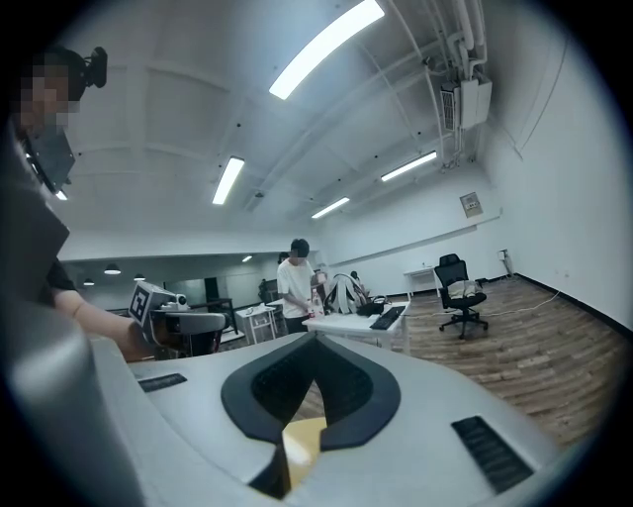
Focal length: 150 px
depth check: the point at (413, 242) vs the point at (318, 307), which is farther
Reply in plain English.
That would be the point at (413, 242).
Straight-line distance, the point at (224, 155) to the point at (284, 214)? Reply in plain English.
I'd say 3.12 m.
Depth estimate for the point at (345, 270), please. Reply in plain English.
5.81 m, roughly.
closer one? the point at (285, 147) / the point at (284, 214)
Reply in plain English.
The point at (285, 147), it seems.
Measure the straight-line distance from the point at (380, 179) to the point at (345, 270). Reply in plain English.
Somewhere around 3.51 m.
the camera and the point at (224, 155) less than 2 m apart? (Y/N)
N
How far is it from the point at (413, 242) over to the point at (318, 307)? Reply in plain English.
I get 4.01 m.
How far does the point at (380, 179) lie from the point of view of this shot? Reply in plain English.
The depth is 4.00 m.
